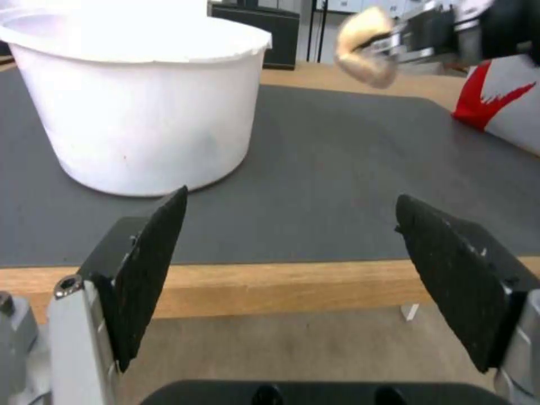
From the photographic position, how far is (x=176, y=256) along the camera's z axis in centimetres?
19.2

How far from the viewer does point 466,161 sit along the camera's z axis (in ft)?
1.181

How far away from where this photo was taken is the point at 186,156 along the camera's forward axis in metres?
0.222

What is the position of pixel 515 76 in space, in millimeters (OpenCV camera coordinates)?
(355, -138, 389)

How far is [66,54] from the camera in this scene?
0.543ft

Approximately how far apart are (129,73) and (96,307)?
13.8 centimetres

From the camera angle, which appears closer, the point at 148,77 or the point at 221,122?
the point at 148,77

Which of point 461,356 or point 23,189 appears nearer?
point 23,189

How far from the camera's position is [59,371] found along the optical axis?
60 millimetres

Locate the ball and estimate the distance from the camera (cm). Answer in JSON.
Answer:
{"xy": [365, 48], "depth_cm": 30.6}

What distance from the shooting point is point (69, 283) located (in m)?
0.075

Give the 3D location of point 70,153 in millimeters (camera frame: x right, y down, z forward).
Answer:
(-158, -31, 218)

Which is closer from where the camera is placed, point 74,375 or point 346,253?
point 74,375

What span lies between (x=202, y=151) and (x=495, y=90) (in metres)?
0.458

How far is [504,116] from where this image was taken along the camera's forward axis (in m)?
0.412

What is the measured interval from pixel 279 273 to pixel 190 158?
0.101 meters

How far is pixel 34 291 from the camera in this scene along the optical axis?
0.163 m

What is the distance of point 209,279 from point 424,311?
4.363 ft
